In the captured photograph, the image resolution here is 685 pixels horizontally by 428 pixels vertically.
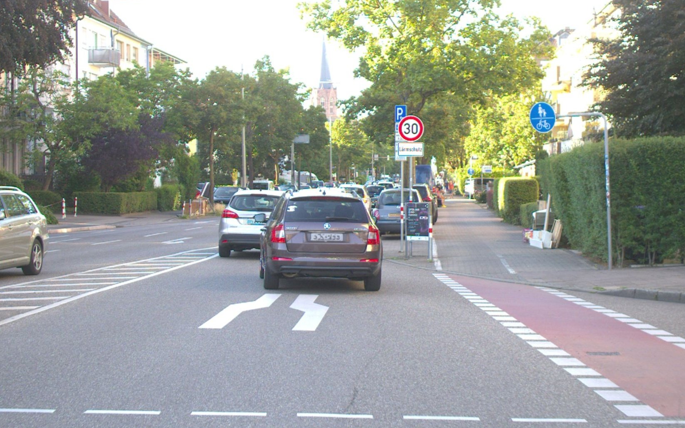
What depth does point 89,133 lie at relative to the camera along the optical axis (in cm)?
6909

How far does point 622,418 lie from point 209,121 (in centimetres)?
6554

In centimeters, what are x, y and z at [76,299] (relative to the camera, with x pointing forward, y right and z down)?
(1901, -354, 113)

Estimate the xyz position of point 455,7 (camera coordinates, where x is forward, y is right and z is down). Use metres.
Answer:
(48.80, 3.86, -7.02)

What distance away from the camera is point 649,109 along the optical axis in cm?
3818

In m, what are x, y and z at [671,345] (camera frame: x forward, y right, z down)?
(14.65, 3.36, 1.34)

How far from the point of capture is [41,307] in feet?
58.3

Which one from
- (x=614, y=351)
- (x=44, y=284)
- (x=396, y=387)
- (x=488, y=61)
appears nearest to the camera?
(x=396, y=387)

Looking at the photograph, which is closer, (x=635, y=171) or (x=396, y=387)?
(x=396, y=387)

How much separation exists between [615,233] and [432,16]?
18.1 metres

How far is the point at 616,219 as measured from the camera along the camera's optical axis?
27.2 m

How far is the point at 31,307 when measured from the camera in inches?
698

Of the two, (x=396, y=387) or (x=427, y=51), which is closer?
(x=396, y=387)

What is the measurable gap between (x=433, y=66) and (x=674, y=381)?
32800 millimetres

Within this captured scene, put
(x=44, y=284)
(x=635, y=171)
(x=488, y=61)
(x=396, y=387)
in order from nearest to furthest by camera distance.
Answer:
(x=396, y=387) → (x=44, y=284) → (x=635, y=171) → (x=488, y=61)

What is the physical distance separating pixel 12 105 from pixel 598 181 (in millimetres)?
44851

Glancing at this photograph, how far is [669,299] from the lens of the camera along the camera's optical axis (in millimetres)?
20895

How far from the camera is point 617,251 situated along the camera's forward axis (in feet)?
92.0

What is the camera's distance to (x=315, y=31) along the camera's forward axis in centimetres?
5007

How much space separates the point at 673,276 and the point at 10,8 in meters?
23.5

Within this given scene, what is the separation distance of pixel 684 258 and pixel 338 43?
25.3m

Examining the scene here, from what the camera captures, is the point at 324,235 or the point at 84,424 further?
the point at 324,235

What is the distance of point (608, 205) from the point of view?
1085 inches
